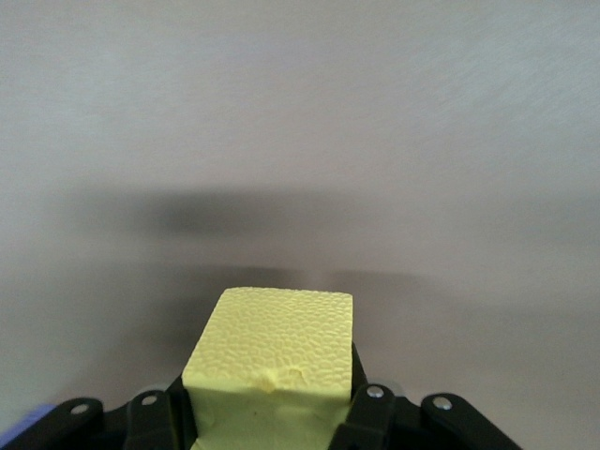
1. Length of the straight line joining pixel column 260, row 192 and pixel column 88, row 324?
a) 17.9 centimeters b) 8.7 centimeters
a
2. How far into the scene is pixel column 23, row 135, counting from the camera?
a) 25.3 centimeters b) 12.1 centimeters
a
3. i need the depth for pixel column 424, row 412
a) 10.9 centimeters b) 19.1 centimeters
a
4. Does pixel column 88, row 324 or pixel column 52, row 53 sit farther from the camera?
a) pixel column 52, row 53 b) pixel column 88, row 324
b
5. Depth of pixel column 159, row 133 from the viewer?
a) 15.0 centimeters b) 9.5 centimeters c) 37.0 centimeters d) 23.6 centimeters
d
6. Estimate depth: pixel column 260, row 192.
a) 23.4 centimeters b) 11.9 centimeters
a
7. Is pixel column 303, row 242 out past 10 centimeters from the camera?
a) Yes b) No
a
8. distance pixel column 303, row 242 and pixel column 424, row 412
a) 29.2 centimeters b) 14.1 centimeters
b
